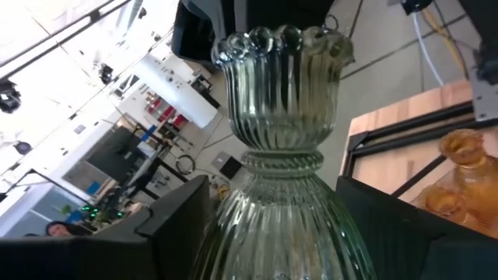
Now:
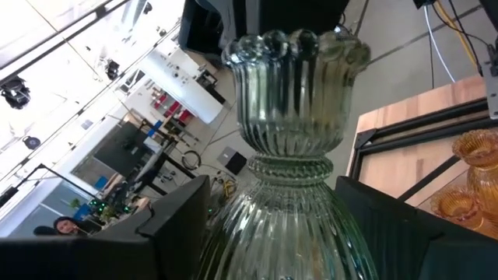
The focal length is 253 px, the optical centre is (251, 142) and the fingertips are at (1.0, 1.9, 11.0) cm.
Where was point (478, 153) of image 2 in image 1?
[463, 151]
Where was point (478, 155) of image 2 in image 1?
[463, 154]
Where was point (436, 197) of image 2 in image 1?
[423, 194]
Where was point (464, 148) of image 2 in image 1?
[450, 147]
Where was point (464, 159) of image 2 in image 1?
[449, 157]
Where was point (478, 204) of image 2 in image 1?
[463, 201]
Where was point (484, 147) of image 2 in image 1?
[468, 145]
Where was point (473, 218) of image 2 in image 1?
[458, 213]
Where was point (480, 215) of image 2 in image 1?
[465, 210]
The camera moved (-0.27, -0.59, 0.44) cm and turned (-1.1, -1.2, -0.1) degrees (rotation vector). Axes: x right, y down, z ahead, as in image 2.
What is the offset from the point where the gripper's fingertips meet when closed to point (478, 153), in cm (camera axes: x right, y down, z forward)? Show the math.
Same point in image 1: (463, 151)
Lens distortion: small
Without the rotation = (463, 151) rotated by (1.1, 1.2, 0.1) degrees = (472, 147)
Shift in x = 472 - 478 = -6 px, too small to triangulate
Depth by eye ≈ 25.4 cm
Right of the camera ≈ 23.2 cm
Down from the camera ≈ 1.1 cm
Offset = (right, down, depth) - fingertips = (23.2, 1.1, 25.4) - (1.0, 1.9, 11.0) = (22.2, -0.8, 14.4) cm
Would closing now pinch that exact spot? no
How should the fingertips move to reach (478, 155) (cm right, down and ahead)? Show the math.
Same point in image 1: (463, 154)
Lens distortion: small
Without the rotation = (463, 154) rotated by (1.1, 1.2, 0.1) degrees = (472, 150)
Shift in x = 472 - 478 = -6 px, too small to triangulate
Depth by eye ≈ 25.5 cm
Right of the camera ≈ 23.3 cm
Down from the camera ≈ 1.4 cm
Offset = (right, down, depth) - fingertips = (23.3, 1.4, 25.5) - (1.0, 1.9, 11.0) = (22.3, -0.5, 14.5) cm
Would closing now pinch that exact spot? no
